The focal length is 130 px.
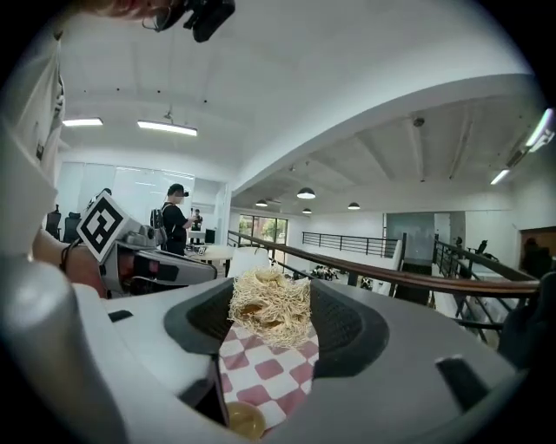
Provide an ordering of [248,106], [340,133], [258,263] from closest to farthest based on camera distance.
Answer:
[258,263], [340,133], [248,106]

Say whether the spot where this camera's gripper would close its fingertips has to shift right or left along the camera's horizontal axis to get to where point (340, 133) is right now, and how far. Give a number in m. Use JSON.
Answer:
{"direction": "right", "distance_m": 0.642}

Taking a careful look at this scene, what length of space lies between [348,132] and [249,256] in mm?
1351

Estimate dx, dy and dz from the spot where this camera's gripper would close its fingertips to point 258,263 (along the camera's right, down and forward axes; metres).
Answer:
(-0.060, 0.128, 0.397)

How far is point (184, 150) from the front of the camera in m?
2.894

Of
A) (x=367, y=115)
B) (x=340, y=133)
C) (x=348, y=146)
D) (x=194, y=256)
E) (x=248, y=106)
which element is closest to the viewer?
(x=367, y=115)

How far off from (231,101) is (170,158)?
2126mm

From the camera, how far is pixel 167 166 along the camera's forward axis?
2719 millimetres

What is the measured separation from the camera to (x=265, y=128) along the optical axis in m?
2.290

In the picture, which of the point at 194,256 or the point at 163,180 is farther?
the point at 163,180

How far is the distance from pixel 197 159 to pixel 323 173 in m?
4.497

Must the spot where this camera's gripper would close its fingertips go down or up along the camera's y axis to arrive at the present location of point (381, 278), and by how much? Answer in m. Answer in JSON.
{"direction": "down", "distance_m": 0.338}

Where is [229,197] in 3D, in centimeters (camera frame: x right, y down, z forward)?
(-131.3, -58.9, 365.7)

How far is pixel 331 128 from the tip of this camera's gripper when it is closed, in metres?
1.389

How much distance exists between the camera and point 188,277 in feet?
0.457

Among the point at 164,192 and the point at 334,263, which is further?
the point at 164,192

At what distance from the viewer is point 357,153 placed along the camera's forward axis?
135.09 inches

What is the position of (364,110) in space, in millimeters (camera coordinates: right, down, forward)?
(701, -844, 741)

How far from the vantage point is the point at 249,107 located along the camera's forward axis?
7.615 feet

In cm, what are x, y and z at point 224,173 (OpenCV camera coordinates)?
(-144.5, -125.1, 351.3)

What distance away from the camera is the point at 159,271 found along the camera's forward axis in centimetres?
11.8

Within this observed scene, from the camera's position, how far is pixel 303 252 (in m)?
1.294

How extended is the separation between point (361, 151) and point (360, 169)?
1159 mm

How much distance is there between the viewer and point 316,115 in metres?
1.191

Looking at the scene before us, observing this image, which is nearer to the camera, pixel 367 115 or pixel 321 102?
pixel 367 115

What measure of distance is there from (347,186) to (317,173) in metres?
2.012

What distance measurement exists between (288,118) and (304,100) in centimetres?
35.2
